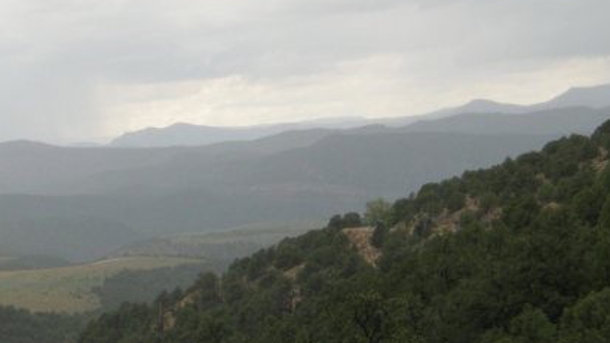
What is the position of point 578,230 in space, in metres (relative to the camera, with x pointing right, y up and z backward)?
(13.37, -3.00, -35.54)

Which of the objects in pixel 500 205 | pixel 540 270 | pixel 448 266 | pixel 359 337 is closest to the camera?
pixel 359 337

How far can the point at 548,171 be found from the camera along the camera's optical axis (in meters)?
65.5

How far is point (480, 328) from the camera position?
1381 inches

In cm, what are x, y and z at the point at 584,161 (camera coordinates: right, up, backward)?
(2438, 83, -6368)

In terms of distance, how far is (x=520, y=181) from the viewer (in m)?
66.6

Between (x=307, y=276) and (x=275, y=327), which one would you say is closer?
(x=275, y=327)

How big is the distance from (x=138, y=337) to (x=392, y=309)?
1867 inches

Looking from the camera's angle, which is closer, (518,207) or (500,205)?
(518,207)

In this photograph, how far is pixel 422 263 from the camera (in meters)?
43.2

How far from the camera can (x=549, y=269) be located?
34409 millimetres

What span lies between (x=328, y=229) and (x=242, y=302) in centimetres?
1674

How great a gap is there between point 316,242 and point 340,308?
48.0 m

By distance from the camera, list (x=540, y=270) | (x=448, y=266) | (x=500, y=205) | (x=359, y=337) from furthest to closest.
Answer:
1. (x=500, y=205)
2. (x=448, y=266)
3. (x=540, y=270)
4. (x=359, y=337)

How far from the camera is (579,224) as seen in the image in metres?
36.8

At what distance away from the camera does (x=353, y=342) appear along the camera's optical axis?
79.0ft

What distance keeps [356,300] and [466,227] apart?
85.0 ft

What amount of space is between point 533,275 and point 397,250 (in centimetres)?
2434

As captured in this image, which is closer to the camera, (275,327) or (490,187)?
(275,327)

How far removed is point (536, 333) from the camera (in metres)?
27.6

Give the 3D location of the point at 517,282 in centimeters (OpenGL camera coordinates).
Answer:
(1033, -555, -3495)

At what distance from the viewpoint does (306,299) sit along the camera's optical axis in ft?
185

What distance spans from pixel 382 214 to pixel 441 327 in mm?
44216
